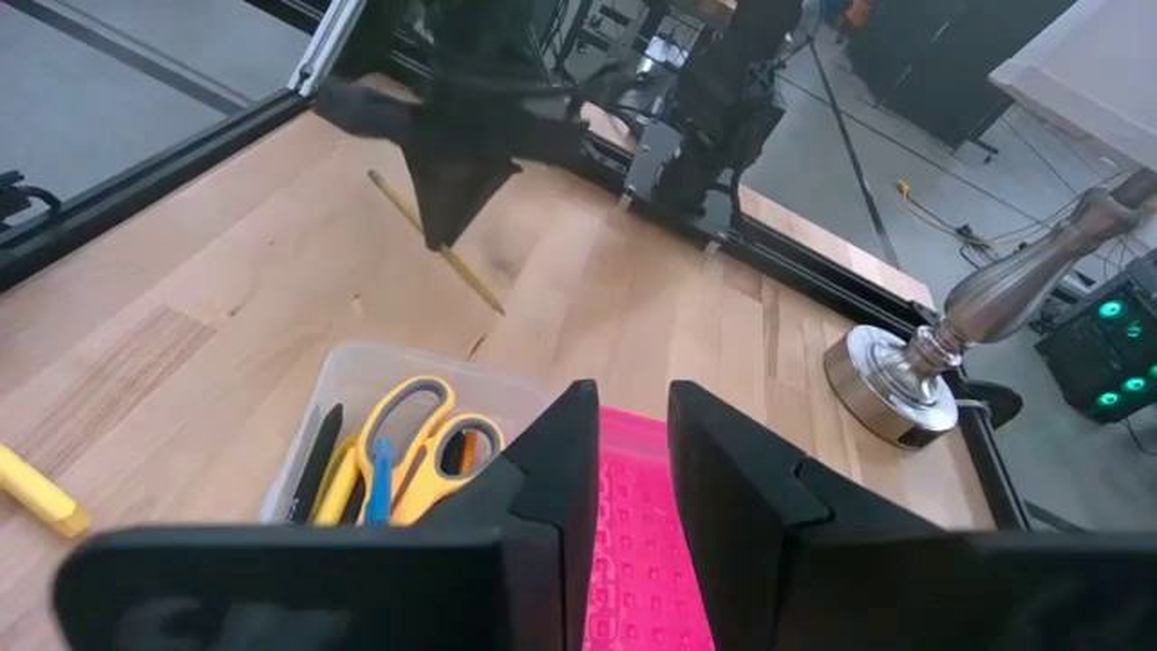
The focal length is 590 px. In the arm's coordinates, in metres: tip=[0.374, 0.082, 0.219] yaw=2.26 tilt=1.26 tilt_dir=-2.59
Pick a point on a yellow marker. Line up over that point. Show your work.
Yellow marker: pixel (38, 494)
Where the gripper would land: below the picture
Offset right in the picture ≈ -0.166 m
Offset up in the picture ≈ 0.066 m
Picture right, in the arm's axes = (cos(yaw), sin(yaw)) = (cos(2.26), sin(2.26)) = (-0.636, 0.772)
Picture up, in the arm's axes = (-sin(yaw), cos(yaw)) = (-0.772, -0.636)
Move = offset right * picture right + offset up * picture up = -0.166 * (-0.636, 0.772) + 0.066 * (-0.772, -0.636) = (0.055, -0.170) m
Target = tip + move = (0.374, 0.082) + (0.055, -0.170) = (0.429, -0.088) m
Length of the move = sqrt(0.055^2 + (-0.170)^2) = 0.179 m
Lined up before the move (within 0.02 m)? 0.179 >= 0.02, so no
